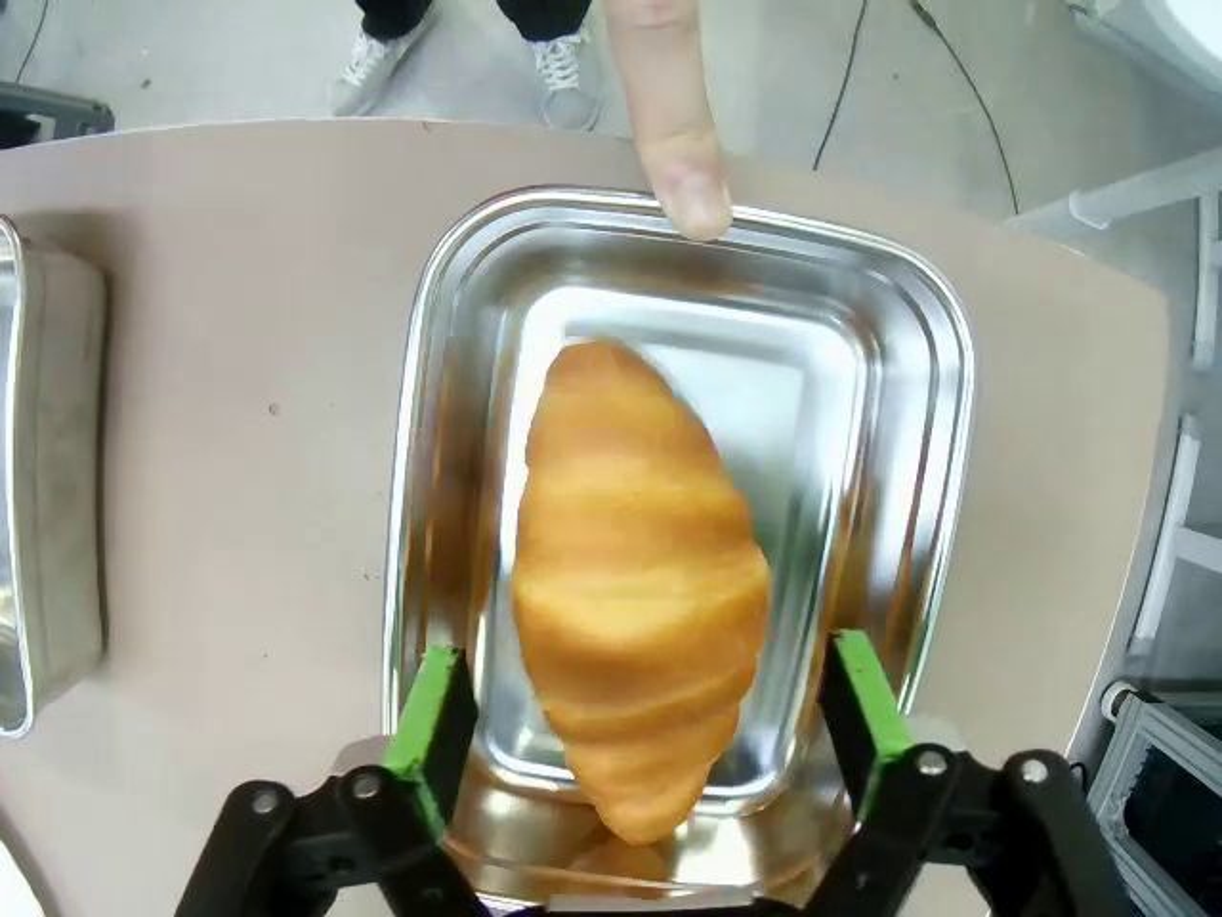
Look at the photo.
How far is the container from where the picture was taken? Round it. It's 6 in away.
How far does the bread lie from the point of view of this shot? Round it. Depth: 6 in.
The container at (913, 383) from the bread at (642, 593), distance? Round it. About 3 in apart.
